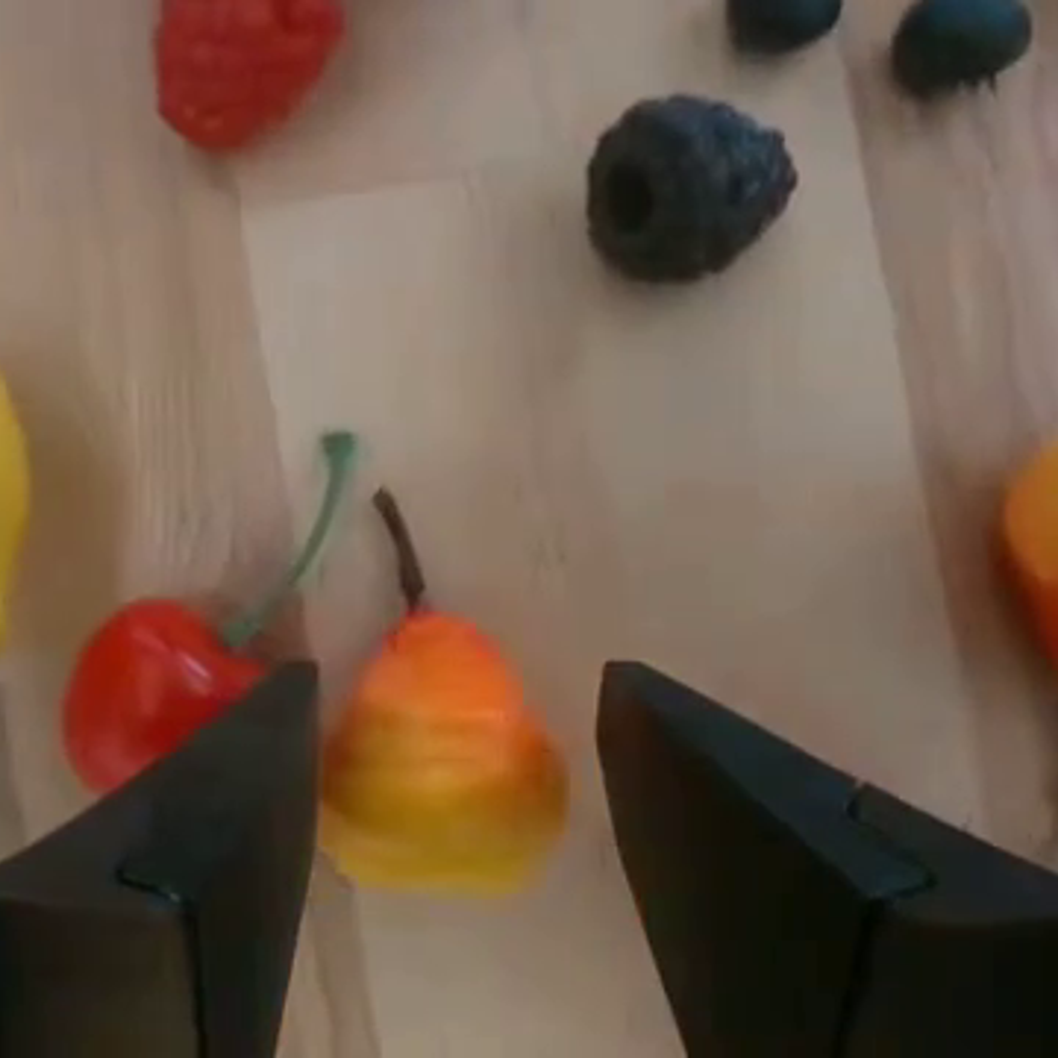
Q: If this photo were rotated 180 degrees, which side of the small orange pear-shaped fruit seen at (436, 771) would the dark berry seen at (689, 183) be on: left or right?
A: left
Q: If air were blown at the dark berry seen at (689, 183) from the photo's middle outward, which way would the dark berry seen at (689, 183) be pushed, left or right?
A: right
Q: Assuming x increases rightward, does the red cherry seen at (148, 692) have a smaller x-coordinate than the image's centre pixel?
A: yes
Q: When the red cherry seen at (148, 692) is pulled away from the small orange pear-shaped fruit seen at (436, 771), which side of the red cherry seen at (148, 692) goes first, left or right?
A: left
